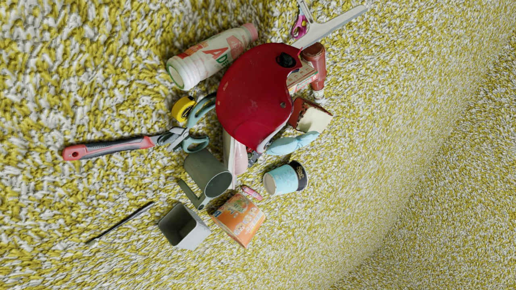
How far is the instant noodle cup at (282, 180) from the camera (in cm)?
122.2
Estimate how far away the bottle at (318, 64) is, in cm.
101.9
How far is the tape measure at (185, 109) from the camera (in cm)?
78.5
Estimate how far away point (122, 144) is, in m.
0.761
